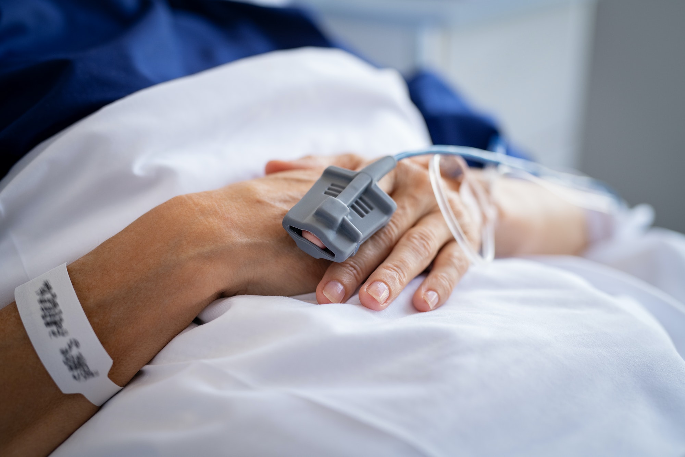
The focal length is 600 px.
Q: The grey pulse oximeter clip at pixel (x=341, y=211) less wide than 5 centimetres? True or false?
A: True
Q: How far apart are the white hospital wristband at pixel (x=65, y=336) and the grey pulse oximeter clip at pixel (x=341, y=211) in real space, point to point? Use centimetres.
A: 12.0 centimetres
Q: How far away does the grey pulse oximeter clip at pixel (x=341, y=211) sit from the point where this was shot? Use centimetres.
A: 25.1 centimetres
